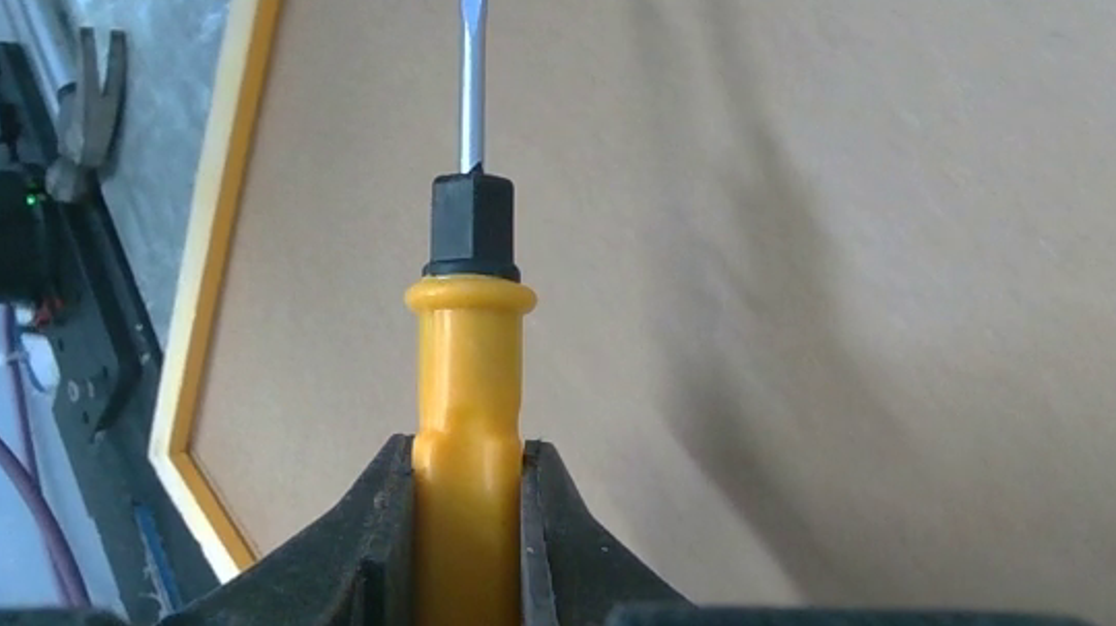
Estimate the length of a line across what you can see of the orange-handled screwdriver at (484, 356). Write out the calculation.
Physical span ≈ 1.5 cm
Opposite edges: (419, 358), (522, 356)
Span in pixels = √((522 - 419)² + (358 - 356)²) = 103 px
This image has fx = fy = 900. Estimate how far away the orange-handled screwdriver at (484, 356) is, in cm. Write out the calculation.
Distance = focal length · physical span / span in pixels = 900 · 1.5 / 103 = 13.1 cm
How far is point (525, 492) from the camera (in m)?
0.117
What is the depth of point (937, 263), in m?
0.133
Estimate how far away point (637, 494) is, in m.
0.182
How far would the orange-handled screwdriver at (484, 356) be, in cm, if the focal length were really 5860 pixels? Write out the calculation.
Distance = focal length · physical span / span in pixels = 5860 · 1.5 / 103 = 85.3 cm
